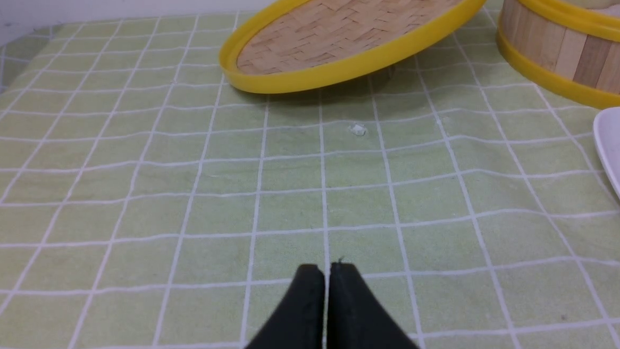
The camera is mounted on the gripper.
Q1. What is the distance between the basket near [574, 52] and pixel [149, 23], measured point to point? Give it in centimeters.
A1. 46.4 centimeters

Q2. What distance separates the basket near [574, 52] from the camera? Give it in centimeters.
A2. 38.5 centimeters

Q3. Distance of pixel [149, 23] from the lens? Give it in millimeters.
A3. 592 millimeters

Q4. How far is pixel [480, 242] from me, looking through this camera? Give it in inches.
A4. 11.6 inches

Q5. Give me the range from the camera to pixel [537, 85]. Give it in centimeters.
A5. 42.5 centimeters

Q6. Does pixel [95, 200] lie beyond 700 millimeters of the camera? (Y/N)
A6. N

